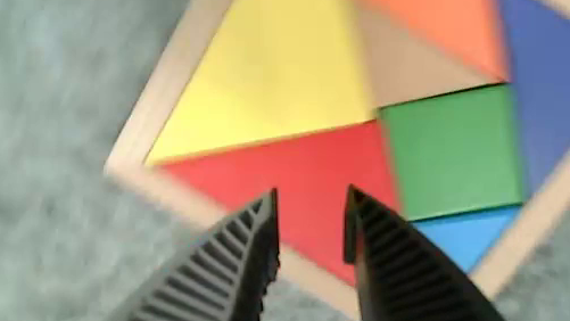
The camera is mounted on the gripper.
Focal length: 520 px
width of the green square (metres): 0.034
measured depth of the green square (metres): 0.141
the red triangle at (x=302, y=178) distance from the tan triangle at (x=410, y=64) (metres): 0.044
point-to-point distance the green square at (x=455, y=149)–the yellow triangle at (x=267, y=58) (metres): 0.056
